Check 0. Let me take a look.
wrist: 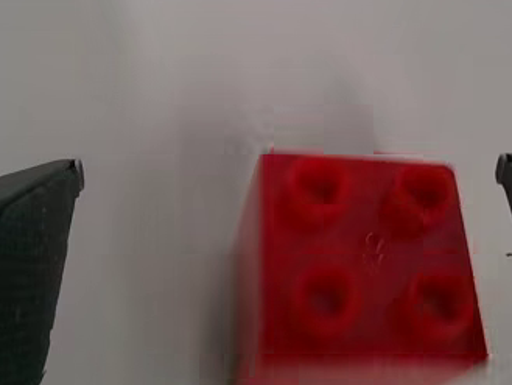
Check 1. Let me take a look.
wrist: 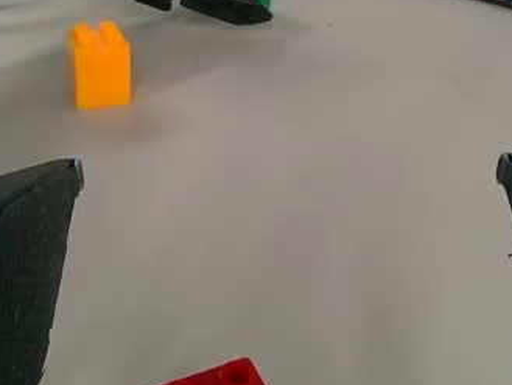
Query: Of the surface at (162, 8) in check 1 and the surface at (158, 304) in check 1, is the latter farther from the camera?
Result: no
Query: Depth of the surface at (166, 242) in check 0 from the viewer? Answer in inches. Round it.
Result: 5 inches
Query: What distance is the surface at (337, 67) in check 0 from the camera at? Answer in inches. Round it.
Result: 6 inches
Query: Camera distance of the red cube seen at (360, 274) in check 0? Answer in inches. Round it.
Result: 4 inches
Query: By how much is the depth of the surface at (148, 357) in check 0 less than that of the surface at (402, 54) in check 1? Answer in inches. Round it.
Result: 14 inches
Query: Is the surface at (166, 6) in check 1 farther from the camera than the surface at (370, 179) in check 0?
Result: yes
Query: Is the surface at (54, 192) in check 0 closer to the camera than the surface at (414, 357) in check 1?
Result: yes
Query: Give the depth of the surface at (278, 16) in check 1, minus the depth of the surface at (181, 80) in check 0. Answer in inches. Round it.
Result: 14 inches
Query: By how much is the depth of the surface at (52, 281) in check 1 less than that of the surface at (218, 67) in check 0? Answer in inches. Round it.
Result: 2 inches
